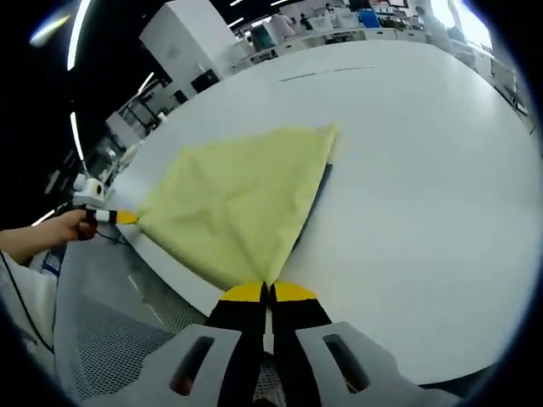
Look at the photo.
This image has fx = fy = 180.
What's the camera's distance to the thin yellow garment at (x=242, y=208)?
That's 19.8 cm.

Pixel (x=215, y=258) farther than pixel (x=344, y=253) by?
Something like 4.7 cm.

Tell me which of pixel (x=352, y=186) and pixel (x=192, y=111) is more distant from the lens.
Pixel (x=192, y=111) is more distant.

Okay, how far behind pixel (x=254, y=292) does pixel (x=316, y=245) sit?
4.6 cm.

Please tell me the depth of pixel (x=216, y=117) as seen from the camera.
49.1 cm, roughly.

